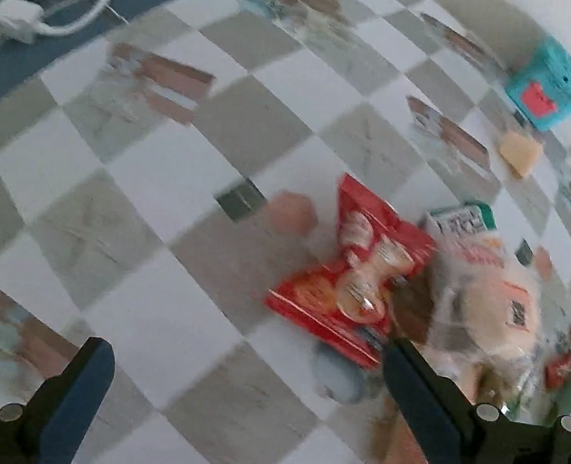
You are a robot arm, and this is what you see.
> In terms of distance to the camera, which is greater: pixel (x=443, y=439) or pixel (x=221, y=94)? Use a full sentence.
Ranking pixel (x=443, y=439) and pixel (x=221, y=94) by depth, the farther comes out as pixel (x=221, y=94).
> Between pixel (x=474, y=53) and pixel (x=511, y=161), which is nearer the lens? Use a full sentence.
When pixel (x=511, y=161) and pixel (x=474, y=53) are compared by distance to the camera, the closer is pixel (x=511, y=161).
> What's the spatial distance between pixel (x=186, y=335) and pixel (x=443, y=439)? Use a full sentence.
The 3D distance between pixel (x=186, y=335) and pixel (x=443, y=439) comes to 13.5 centimeters.
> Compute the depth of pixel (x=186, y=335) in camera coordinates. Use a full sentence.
The range from the camera to pixel (x=186, y=335) is 16.6 centimeters.
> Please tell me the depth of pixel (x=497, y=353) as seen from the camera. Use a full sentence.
The depth at pixel (x=497, y=353) is 15.2 centimeters.
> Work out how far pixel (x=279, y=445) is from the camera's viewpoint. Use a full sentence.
The depth of pixel (x=279, y=445) is 15.9 centimeters.
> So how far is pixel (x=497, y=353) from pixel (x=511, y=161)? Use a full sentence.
The real-world distance between pixel (x=497, y=353) and pixel (x=511, y=161) is approximately 19.3 centimeters.
